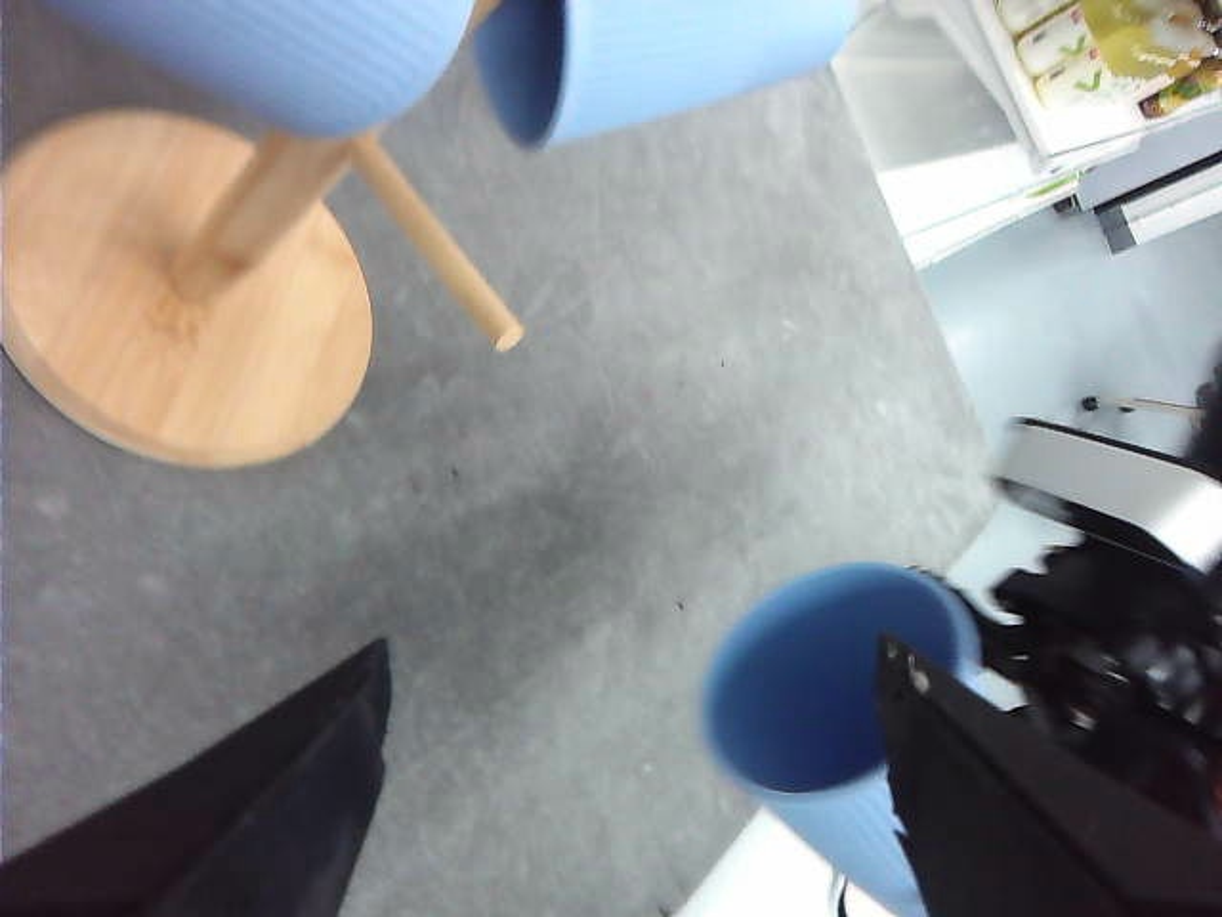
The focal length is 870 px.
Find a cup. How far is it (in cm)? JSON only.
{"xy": [575, 67], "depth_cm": 23.7}
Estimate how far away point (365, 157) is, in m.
0.271
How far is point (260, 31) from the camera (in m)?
0.170
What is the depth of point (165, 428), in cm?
33.8
